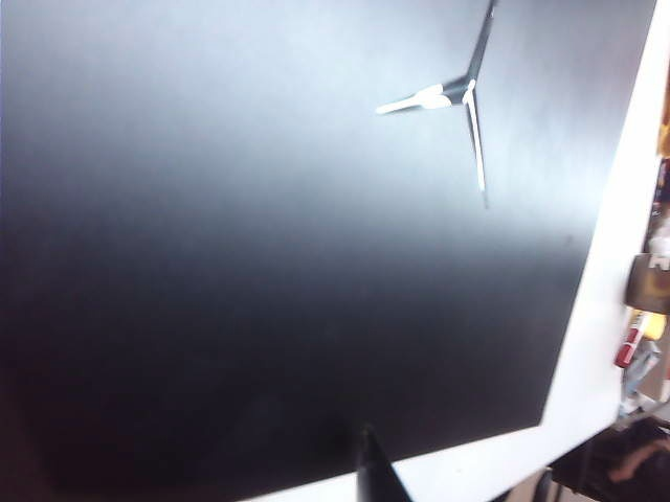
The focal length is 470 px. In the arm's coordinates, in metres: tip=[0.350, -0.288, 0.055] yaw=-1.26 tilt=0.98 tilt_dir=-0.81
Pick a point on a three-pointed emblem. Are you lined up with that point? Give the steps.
Three-pointed emblem: pixel (461, 94)
Going straight down, the gripper lands at: (297, 442)
Offset right in the image ~ 0.049 m
Offset up in the image ~ 0.075 m
Image right, in the arm's axes = (cos(yaw), sin(yaw)) = (cos(-1.26), sin(-1.26)) = (0.306, -0.952)
Image up, in the arm's axes = (-sin(yaw), cos(yaw)) = (0.952, 0.306)
Move = offset right * image right + offset up * image up = 0.049 * (0.306, -0.952) + 0.075 * (0.952, 0.306) = (0.086, -0.024) m
Target = tip + move = (0.350, -0.288) + (0.086, -0.024) = (0.436, -0.312) m
Length of the move = sqrt(0.086**2 + (-0.024)**2) = 0.089 m
Lined up (within 0.02 m)? 0.089 >= 0.02, so no
